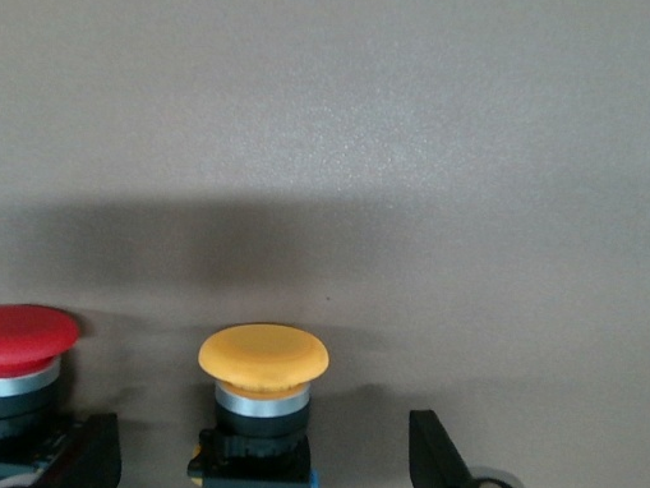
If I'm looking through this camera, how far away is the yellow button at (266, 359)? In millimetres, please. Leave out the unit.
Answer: 148
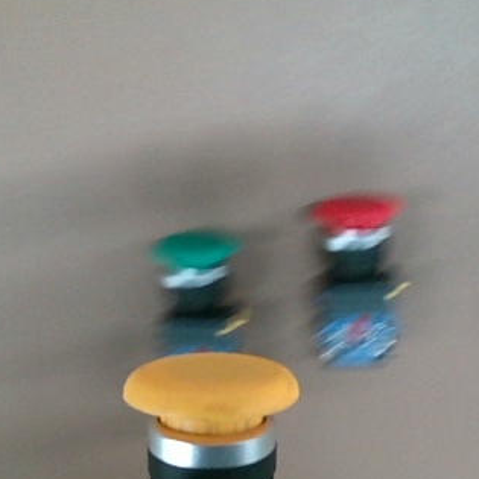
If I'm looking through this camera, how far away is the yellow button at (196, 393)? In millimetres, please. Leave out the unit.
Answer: 129
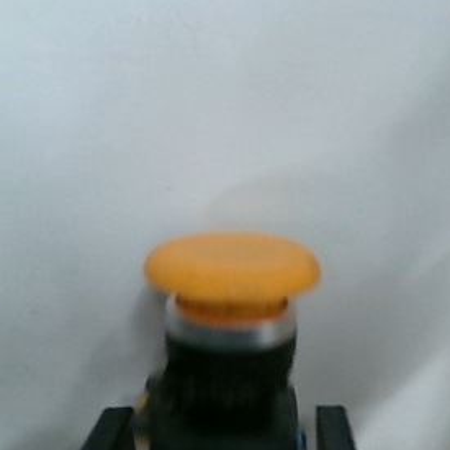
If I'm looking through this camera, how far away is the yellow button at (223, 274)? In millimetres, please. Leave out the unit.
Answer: 139
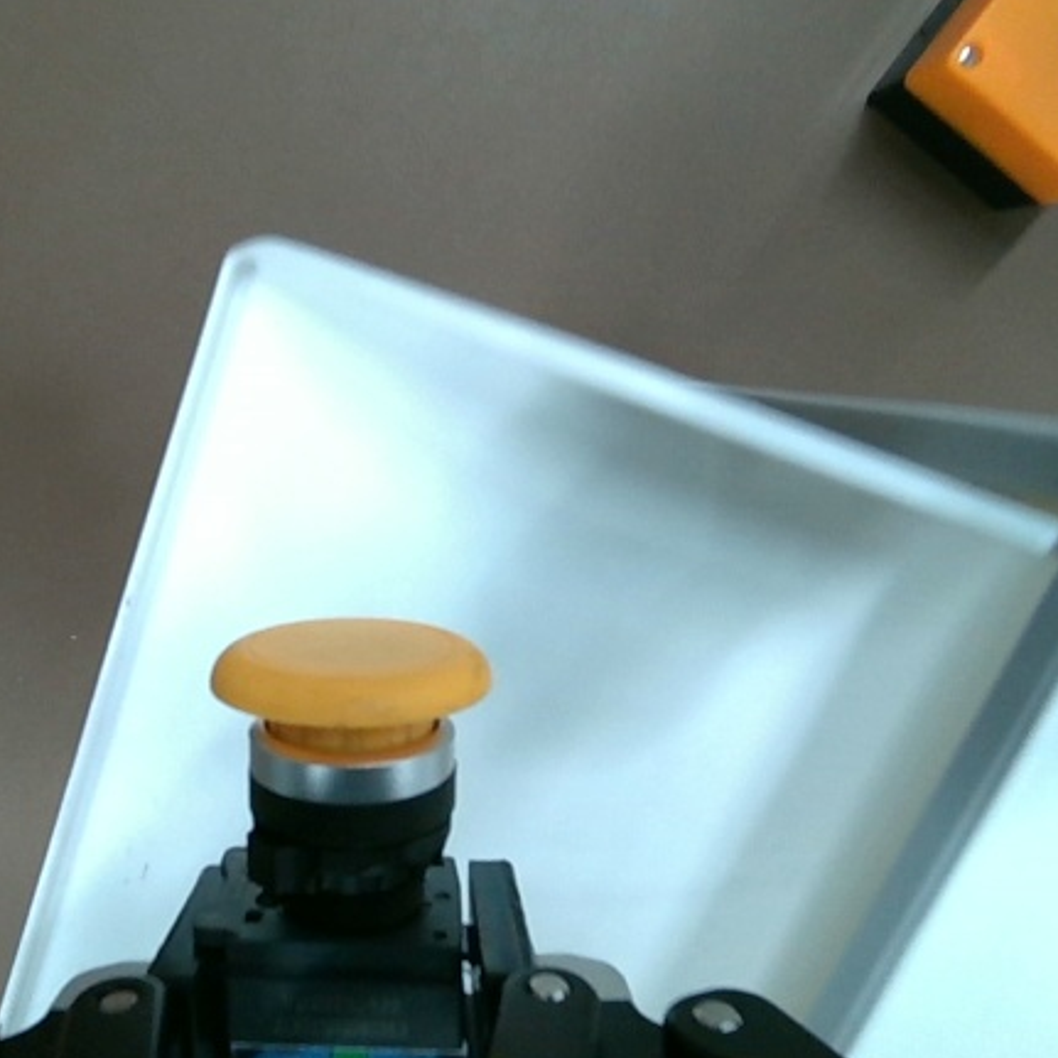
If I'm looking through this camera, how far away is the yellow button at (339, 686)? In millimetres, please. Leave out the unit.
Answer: 126
